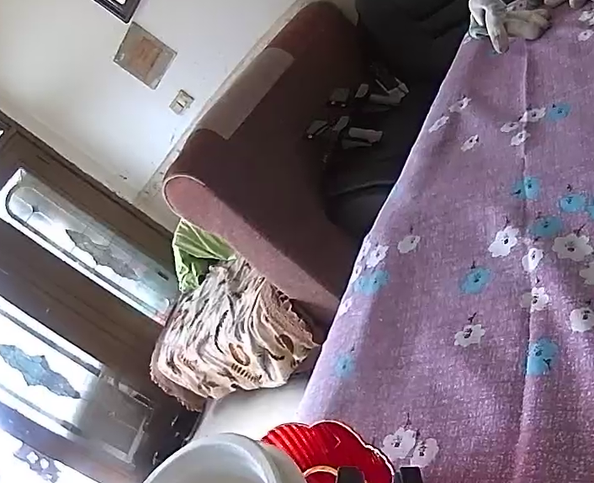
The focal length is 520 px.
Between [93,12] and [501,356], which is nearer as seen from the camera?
[501,356]

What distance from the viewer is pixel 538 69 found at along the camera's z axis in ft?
1.489

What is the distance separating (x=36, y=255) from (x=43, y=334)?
494 mm

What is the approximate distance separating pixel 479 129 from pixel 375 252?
158 mm

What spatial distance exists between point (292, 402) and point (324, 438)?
1.841 m

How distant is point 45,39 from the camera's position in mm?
2554

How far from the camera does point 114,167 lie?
328.3 centimetres

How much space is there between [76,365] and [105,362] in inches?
7.53

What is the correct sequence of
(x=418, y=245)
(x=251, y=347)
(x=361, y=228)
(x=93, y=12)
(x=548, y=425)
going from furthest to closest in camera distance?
(x=93, y=12)
(x=251, y=347)
(x=361, y=228)
(x=418, y=245)
(x=548, y=425)

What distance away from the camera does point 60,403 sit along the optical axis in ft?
9.042

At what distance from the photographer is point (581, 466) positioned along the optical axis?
0.595 feet

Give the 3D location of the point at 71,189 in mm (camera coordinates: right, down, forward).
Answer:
(-1511, -400, 3239)

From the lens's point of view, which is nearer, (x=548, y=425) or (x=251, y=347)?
(x=548, y=425)

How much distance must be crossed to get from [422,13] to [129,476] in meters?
2.855

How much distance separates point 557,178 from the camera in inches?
12.59

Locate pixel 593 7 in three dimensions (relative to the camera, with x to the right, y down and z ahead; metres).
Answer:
(0.298, -0.268, 0.447)

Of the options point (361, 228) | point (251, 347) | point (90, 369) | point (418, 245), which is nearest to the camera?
point (418, 245)

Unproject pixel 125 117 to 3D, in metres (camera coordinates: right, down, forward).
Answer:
(-1.002, -0.752, 2.866)

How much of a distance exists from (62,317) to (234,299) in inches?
58.20

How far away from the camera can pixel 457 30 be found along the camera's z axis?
144.5cm

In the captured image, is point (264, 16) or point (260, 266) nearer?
point (260, 266)

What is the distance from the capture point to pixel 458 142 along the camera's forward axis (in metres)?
0.480

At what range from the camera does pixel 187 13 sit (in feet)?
7.103
